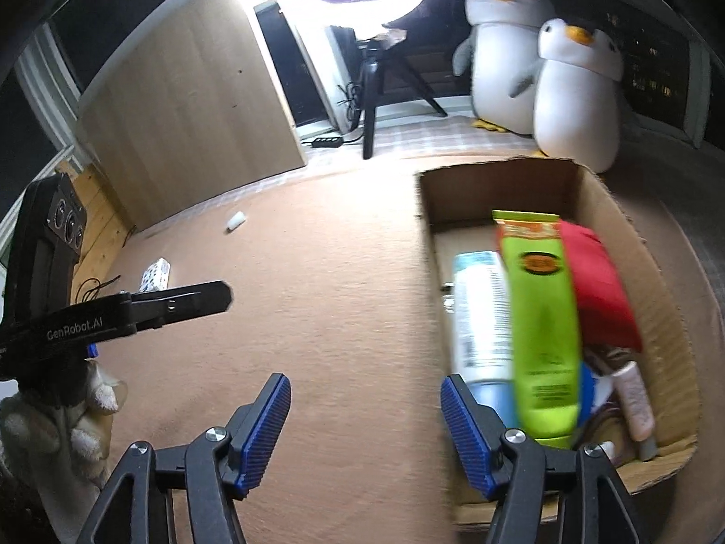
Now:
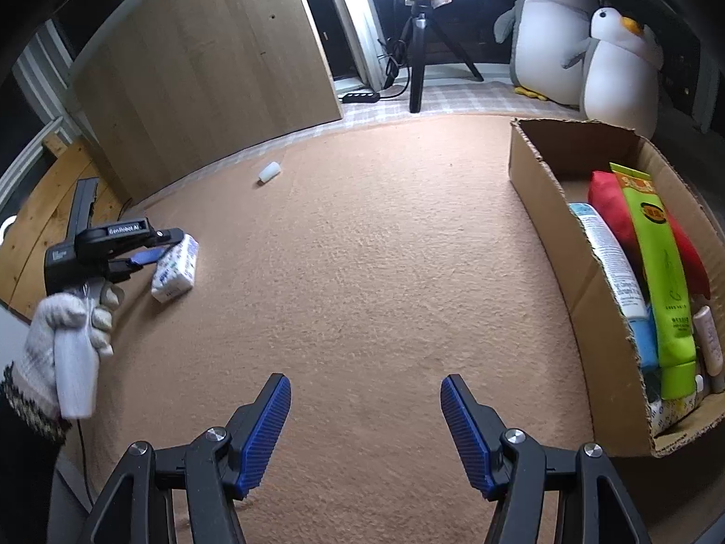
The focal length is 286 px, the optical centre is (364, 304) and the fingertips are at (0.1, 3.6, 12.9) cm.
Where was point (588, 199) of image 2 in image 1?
[497, 246]
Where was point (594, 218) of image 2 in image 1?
[489, 269]
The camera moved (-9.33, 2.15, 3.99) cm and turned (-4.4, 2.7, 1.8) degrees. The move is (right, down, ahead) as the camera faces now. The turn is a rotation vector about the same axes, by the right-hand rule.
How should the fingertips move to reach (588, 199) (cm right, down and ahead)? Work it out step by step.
Same point in image 1: (497, 246)
Lens distortion: too large to triangulate
Depth by eye ≈ 17.7 cm
Right of the camera ≈ 19.3 cm
Down from the camera ≈ -9.1 cm
Offset = (right, down, depth) − fingertips = (19.3, -9.1, 17.7) − (0.1, 3.6, 12.9) = (19.2, -12.7, 4.8) cm
Between the fingers? no
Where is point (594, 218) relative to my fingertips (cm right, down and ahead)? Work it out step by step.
Same point in image 1: (489, 269)
Lens distortion: too large to triangulate
Depth by eye ≈ 15.7 cm
Right of the camera ≈ 17.4 cm
Down from the camera ≈ -6.5 cm
Offset = (right, down, depth) − fingertips = (17.4, -6.5, 15.7) − (0.1, 3.6, 12.9) = (17.3, -10.1, 2.8) cm
Between the fingers? no
